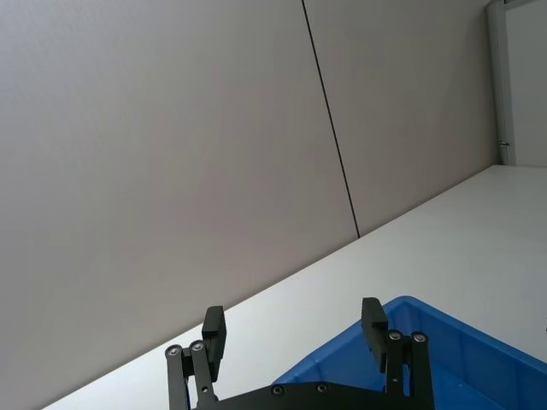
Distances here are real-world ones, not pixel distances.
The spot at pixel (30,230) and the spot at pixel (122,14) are 29.5 centimetres apart.
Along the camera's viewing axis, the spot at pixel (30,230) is 40.7 centimetres out.
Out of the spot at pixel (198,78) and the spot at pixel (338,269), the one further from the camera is the spot at pixel (338,269).
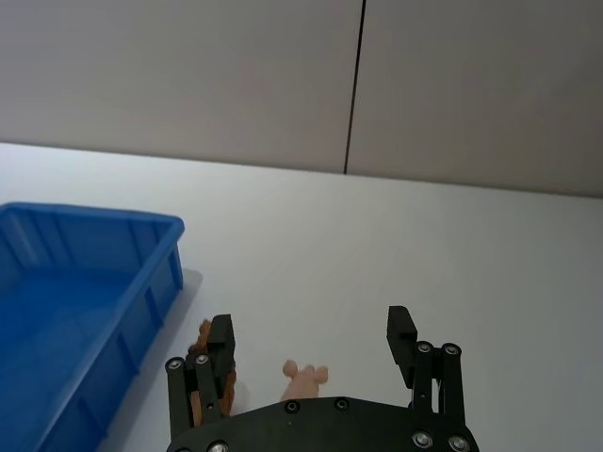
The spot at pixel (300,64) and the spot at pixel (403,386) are 40.2 centimetres apart.
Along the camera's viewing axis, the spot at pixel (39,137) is 60.1 centimetres out.
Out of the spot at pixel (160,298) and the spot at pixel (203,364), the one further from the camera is the spot at pixel (160,298).
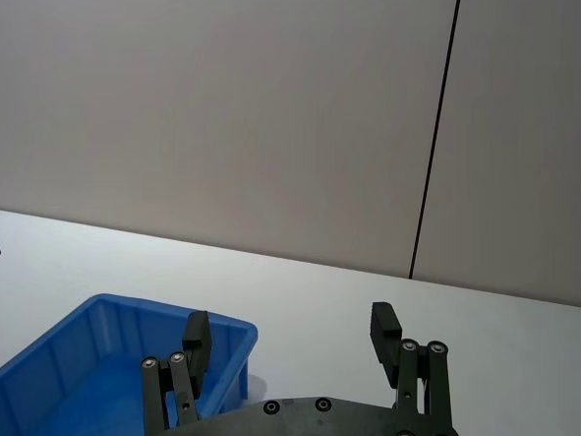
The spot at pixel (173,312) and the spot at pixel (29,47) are 51.4 centimetres apart.
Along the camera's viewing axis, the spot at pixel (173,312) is 36.5 centimetres out.
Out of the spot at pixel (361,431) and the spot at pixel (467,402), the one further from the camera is the spot at pixel (467,402).
